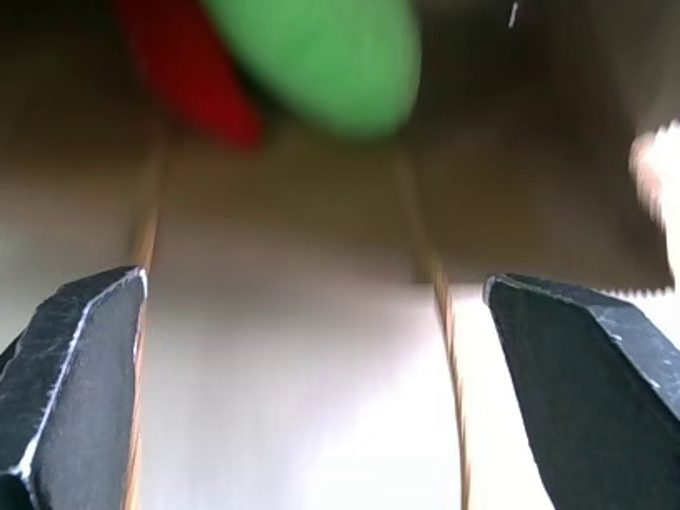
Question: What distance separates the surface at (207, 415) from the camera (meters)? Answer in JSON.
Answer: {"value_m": 0.153}

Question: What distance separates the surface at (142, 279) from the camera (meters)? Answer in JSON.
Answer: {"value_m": 0.092}

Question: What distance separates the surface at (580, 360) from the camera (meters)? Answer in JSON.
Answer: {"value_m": 0.082}

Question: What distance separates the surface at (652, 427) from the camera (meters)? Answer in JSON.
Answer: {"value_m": 0.069}

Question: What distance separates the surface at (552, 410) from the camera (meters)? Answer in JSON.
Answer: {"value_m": 0.089}

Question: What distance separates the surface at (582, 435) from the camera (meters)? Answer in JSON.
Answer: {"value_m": 0.082}

